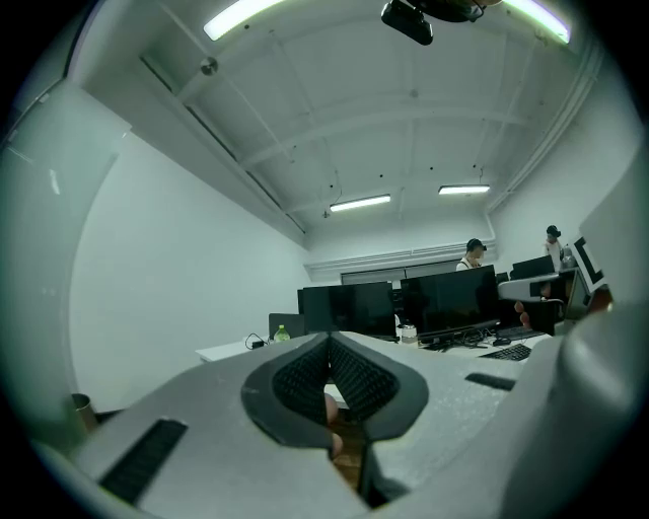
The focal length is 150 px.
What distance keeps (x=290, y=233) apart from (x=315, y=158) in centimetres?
201.8

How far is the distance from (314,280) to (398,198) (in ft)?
10.163

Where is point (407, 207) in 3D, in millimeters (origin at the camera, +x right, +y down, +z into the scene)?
(2169, -1336, 3661)

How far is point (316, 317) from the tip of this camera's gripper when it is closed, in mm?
978

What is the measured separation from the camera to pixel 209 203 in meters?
1.573

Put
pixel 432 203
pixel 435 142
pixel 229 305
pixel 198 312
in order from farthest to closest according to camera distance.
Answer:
pixel 432 203
pixel 435 142
pixel 229 305
pixel 198 312

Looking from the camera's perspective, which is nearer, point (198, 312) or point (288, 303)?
point (198, 312)

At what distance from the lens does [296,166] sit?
8.619 ft

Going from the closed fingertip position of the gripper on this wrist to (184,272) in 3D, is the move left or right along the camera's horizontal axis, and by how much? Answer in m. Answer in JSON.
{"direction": "left", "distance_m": 1.405}

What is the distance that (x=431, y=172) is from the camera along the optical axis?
260.0cm

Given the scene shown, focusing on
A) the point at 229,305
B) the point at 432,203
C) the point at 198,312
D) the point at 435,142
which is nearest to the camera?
the point at 198,312

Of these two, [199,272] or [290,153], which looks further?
[290,153]

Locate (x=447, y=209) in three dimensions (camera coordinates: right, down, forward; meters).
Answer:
(3.325, -1.315, 3.400)

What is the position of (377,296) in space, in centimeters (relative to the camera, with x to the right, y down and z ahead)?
(31.8, 23.6, 88.4)

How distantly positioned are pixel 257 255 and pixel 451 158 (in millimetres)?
4087

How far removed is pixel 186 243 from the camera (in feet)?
4.107

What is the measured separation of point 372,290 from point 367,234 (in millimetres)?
3341

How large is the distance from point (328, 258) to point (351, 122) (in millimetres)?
3206

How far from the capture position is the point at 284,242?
10.729 feet

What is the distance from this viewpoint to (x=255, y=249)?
232.1 cm

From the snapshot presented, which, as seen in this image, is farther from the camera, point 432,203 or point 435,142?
point 432,203

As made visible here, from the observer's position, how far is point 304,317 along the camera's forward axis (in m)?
1.050

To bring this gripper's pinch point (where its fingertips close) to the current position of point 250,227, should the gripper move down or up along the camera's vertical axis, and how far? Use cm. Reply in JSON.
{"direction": "up", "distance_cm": 54.0}

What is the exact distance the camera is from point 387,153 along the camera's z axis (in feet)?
7.639

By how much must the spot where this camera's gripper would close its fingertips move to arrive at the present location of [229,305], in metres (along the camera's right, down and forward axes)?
(-1.187, 0.542, 1.558)

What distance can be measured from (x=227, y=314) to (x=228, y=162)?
2.331 m

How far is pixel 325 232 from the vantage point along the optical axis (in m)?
4.447
